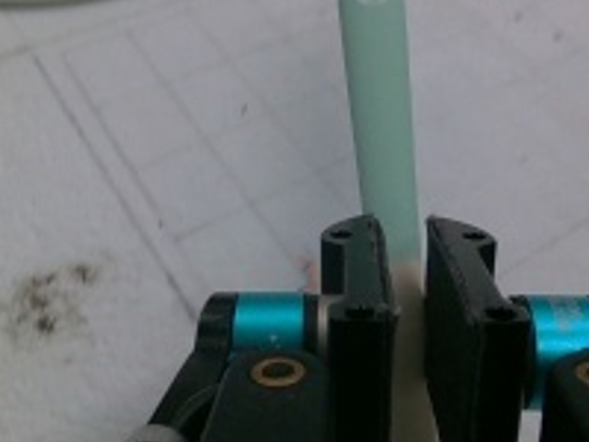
Question: what is distance of the surface at (475, 352) to the camera
Answer: 7.5 cm.

Question: What's the 3D distance the surface at (7, 381) to the surface at (210, 63)?
Answer: 10.0 cm.

Question: Estimate how far the surface at (295, 1) lies from the surface at (440, 310) in the physical scene.
Answer: 14.1 cm.

